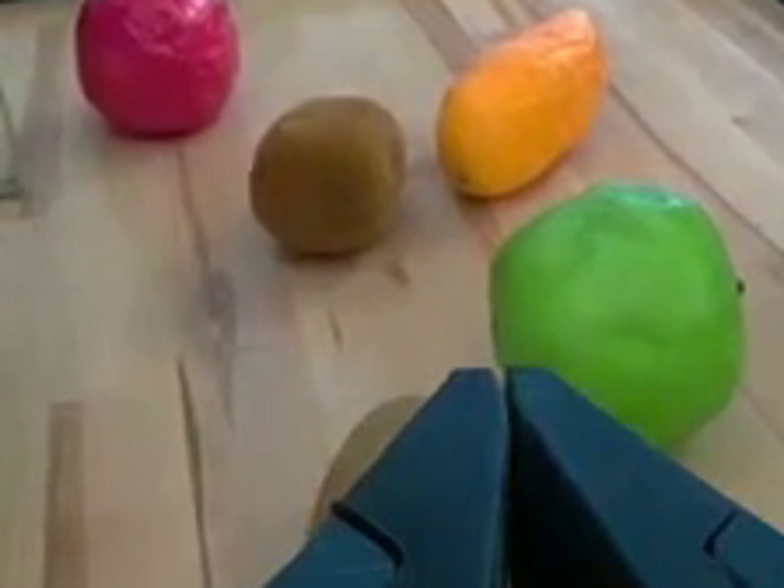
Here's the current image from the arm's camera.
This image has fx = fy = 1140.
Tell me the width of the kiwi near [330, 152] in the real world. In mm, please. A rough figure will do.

58

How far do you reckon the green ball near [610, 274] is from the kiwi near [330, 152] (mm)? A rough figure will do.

144

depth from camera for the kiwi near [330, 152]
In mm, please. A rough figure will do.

422

